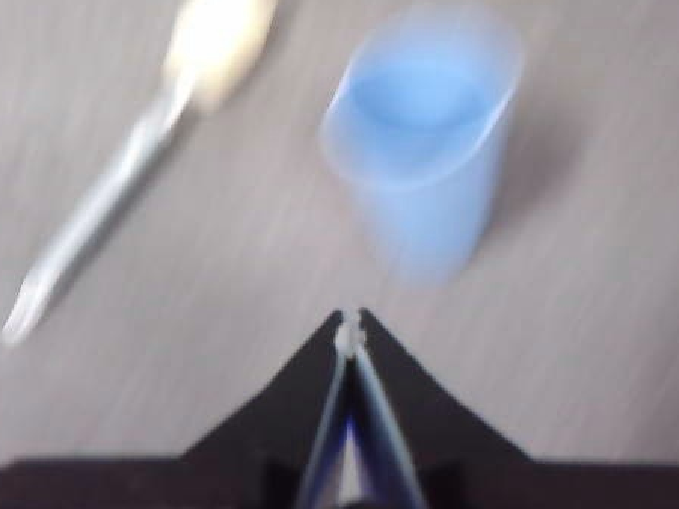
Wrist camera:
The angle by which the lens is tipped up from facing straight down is 36°.
